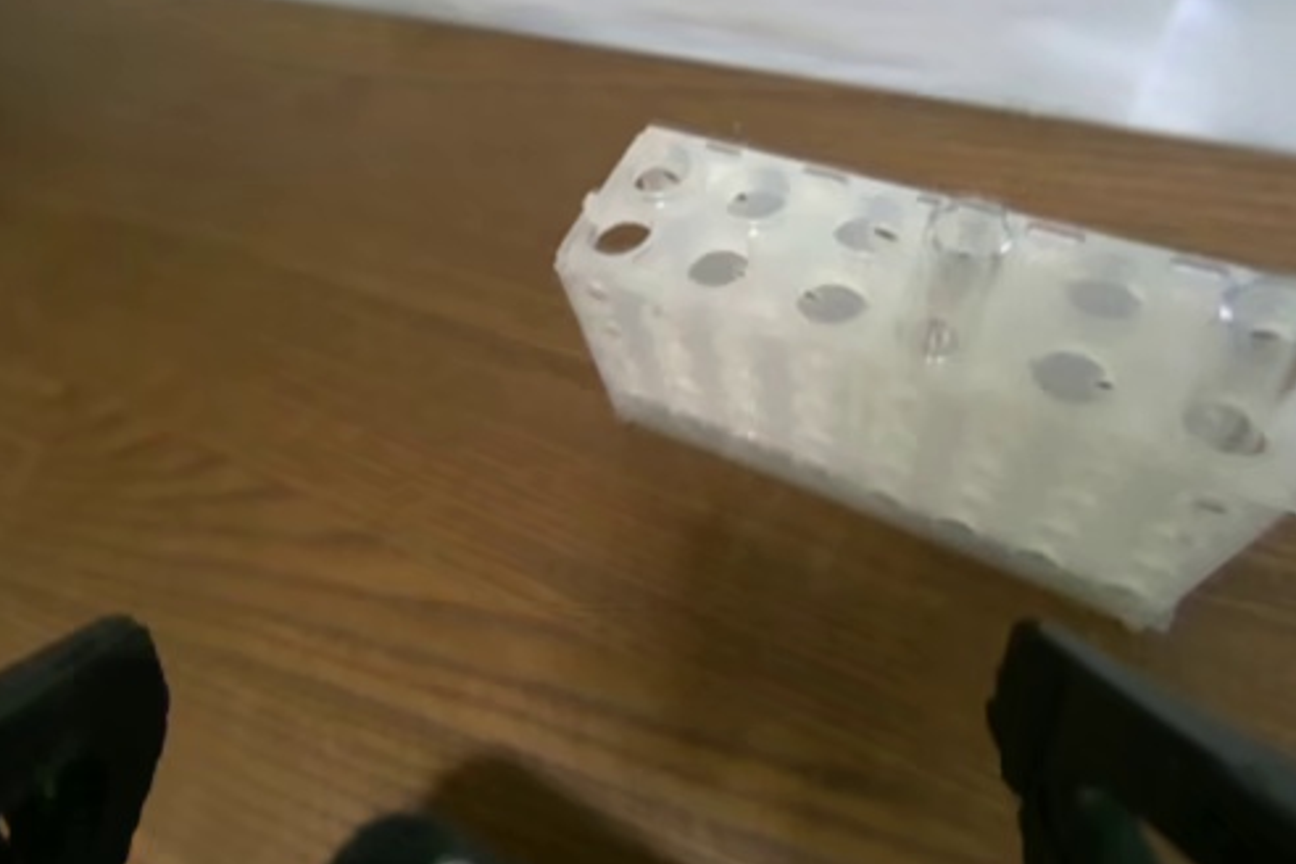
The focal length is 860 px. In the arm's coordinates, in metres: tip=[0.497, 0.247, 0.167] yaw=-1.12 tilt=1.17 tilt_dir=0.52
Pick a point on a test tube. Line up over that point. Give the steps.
Test tube: at (1273, 306)
Spot straight below the gripper: (722, 837)
Error right in the image ≈ 0.135 m
Error up in the image ≈ 0.098 m
Image right, in the arm's axes = (cos(yaw), sin(yaw)) = (cos(-1.12), sin(-1.12)) = (0.436, -0.900)
Image up, in the arm's axes = (-sin(yaw), cos(yaw)) = (0.900, 0.436)
Move = error right × image right + error up × image up = 0.135 × (0.436, -0.900) + 0.098 × (0.900, 0.436) = (0.147, -0.079) m
New position = tip + move = (0.497, 0.247) + (0.147, -0.079) = (0.644, 0.168) m
Distance to move = √(0.147² + (-0.079)²) = 0.167 m
Already lined up (within 0.02 m)? 0.167 ≥ 0.02, so no
